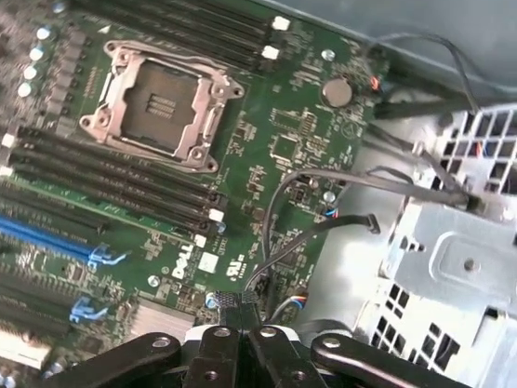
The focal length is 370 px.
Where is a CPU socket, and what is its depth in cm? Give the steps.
Pixel: (163, 99)
Edge pixels: (105, 85), (218, 123)
Apparent span = √((218 − 105)² + (123 − 85)²) = 119 px
True span ≈ 8.4 cm
Distance from the camera = focal length × true span / apparent span = 370 × 8.4 / 119 = 26.1 cm
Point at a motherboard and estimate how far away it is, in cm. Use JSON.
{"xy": [118, 131], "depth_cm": 25.4}
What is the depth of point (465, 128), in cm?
25.6
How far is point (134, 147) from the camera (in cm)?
26.0
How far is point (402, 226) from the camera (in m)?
0.19
